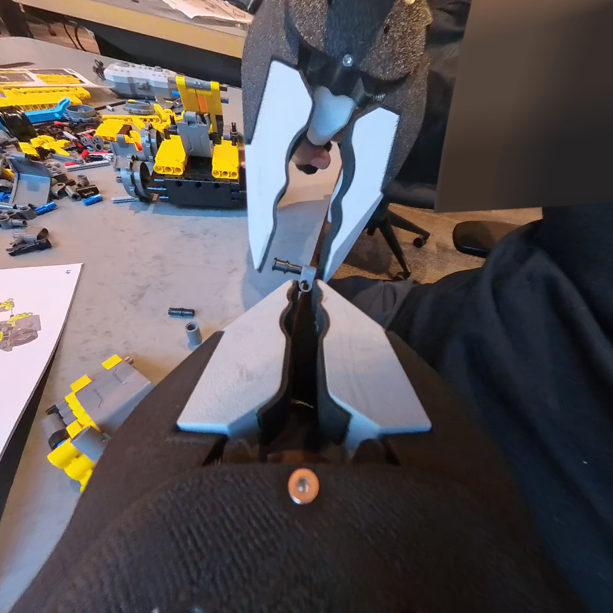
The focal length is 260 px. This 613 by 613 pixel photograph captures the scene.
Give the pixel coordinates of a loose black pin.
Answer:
[181,312]

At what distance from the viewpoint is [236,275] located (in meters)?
0.209

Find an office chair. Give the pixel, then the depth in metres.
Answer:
[394, 238], 1.216 metres

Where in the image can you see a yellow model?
(195, 155)

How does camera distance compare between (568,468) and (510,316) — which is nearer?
(568,468)

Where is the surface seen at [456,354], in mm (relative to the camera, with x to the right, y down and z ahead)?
(94, 30, 161)

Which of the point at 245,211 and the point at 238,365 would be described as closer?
the point at 238,365

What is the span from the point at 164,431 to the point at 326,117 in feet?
0.596

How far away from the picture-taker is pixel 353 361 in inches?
3.25

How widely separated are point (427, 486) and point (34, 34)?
3895 mm

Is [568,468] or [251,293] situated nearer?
[568,468]

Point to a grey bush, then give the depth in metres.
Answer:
[193, 332], 0.154 metres

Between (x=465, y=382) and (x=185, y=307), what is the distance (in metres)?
0.188

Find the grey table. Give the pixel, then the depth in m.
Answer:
(139, 258), 0.205 m

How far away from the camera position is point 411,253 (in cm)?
141.2

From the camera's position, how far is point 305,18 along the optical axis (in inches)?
4.74

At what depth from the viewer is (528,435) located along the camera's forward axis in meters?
0.121

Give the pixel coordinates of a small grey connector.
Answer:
(306, 275)

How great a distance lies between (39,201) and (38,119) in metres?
0.199

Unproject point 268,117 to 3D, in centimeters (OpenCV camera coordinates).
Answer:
(-1.9, -9.4, 12.9)

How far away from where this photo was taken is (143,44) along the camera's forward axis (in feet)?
1.806

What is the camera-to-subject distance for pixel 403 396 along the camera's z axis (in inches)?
2.81

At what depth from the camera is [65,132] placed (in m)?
0.301
